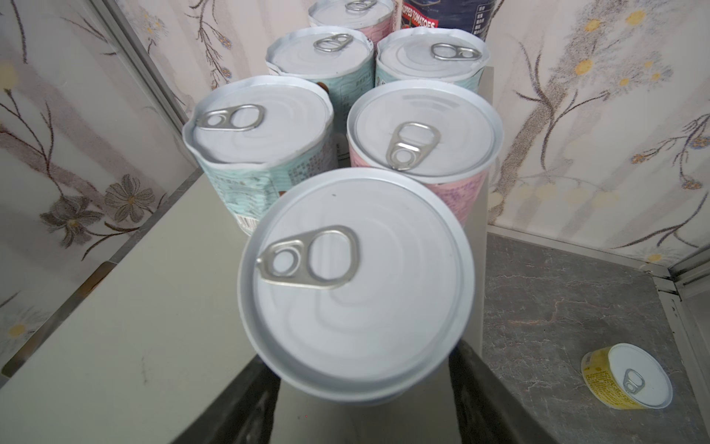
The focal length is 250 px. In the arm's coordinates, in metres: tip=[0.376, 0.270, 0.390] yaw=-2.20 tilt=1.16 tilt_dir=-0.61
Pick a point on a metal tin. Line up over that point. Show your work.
Metal tin: at (353, 336)
Going straight down, the gripper lands at: (361, 356)
Offset right in the image ~ -0.001 m
Offset up in the image ~ -0.001 m
Image right, in the arm's axes = (cos(yaw), sin(yaw)) = (cos(-2.20), sin(-2.20)) = (-0.589, -0.808)
Image up, in the arm's axes = (-sin(yaw), cos(yaw)) = (0.808, -0.589)
Move = offset right * image right + offset up * image up = -0.001 * (-0.589, -0.808) + (-0.001) * (0.808, -0.589) = (0.000, 0.001) m
Goal = tip + move = (0.376, 0.270) + (0.000, 0.001) = (0.376, 0.271) m
Length of the move = sqrt(0.000**2 + 0.001**2) = 0.001 m
Lined up already (within 0.02 m)? 0.001 < 0.02, so yes
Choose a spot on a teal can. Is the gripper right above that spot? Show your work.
Teal can: at (324, 54)
Going straight down, the gripper lands at: (361, 356)
Offset right in the image ~ -0.023 m
Offset up in the image ~ 0.168 m
Image right, in the arm's axes = (cos(yaw), sin(yaw)) = (cos(-2.20), sin(-2.20)) = (-0.589, -0.808)
Image up, in the arm's axes = (-sin(yaw), cos(yaw)) = (0.808, -0.589)
Move = offset right * image right + offset up * image up = -0.023 * (-0.589, -0.808) + 0.168 * (0.808, -0.589) = (0.149, -0.080) m
Goal = tip + move = (0.376, 0.270) + (0.149, -0.080) = (0.525, 0.190) m
Length of the move = sqrt(0.149**2 + (-0.080)**2) = 0.169 m
Lined up (within 0.02 m)? 0.169 >= 0.02, so no
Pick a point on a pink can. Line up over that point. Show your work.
Pink can: at (425, 130)
Going straight down, the gripper lands at: (361, 356)
Offset right in the image ~ 0.034 m
Offset up in the image ~ 0.089 m
Image right, in the arm's axes = (cos(yaw), sin(yaw)) = (cos(-2.20), sin(-2.20)) = (-0.589, -0.808)
Image up, in the arm's axes = (-sin(yaw), cos(yaw)) = (0.808, -0.589)
Move = offset right * image right + offset up * image up = 0.034 * (-0.589, -0.808) + 0.089 * (0.808, -0.589) = (0.052, -0.080) m
Goal = tip + move = (0.376, 0.270) + (0.052, -0.080) = (0.428, 0.190) m
Length of the move = sqrt(0.052**2 + (-0.080)**2) = 0.095 m
Lined up already (within 0.02 m)? 0.095 >= 0.02, so no
